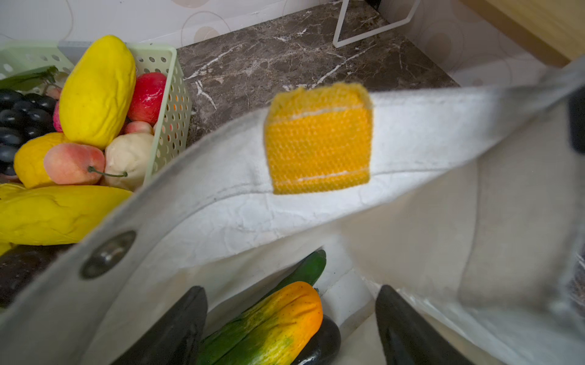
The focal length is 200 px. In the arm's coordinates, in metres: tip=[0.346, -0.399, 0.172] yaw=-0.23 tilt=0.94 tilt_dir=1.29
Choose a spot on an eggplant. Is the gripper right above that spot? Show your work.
Eggplant: pixel (320, 352)
Where the gripper would land: (280, 297)
Error right in the picture ~ 0.038 m
Error up in the picture ~ -0.044 m
Picture right, in the arm's axes = (cos(yaw), sin(yaw)) = (cos(-0.23), sin(-0.23)) = (0.974, -0.228)
Picture up, in the arm's axes = (-sin(yaw), cos(yaw)) = (0.228, 0.974)
Move = error right * picture right + error up * picture up = 0.038 * (0.974, -0.228) + (-0.044) * (0.228, 0.974) = (0.027, -0.052) m
Goal = tip + move = (0.346, -0.399) + (0.027, -0.052) = (0.373, -0.451) m
Distance to move = sqrt(0.027**2 + (-0.052)**2) = 0.059 m
Lined up (within 0.02 m)? 0.059 >= 0.02, so no
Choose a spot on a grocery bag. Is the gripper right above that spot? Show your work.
Grocery bag: pixel (405, 188)
Where the gripper would land: (280, 297)
Error right in the picture ~ 0.048 m
Error up in the picture ~ 0.040 m
Picture right, in the arm's axes = (cos(yaw), sin(yaw)) = (cos(-0.23), sin(-0.23)) = (0.974, -0.228)
Picture up, in the arm's axes = (-sin(yaw), cos(yaw)) = (0.228, 0.974)
Move = error right * picture right + error up * picture up = 0.048 * (0.974, -0.228) + 0.040 * (0.228, 0.974) = (0.056, 0.028) m
Goal = tip + move = (0.346, -0.399) + (0.056, 0.028) = (0.402, -0.371) m
Distance to move = sqrt(0.056**2 + 0.028**2) = 0.063 m
Lined up (within 0.02 m)? 0.063 >= 0.02, so no
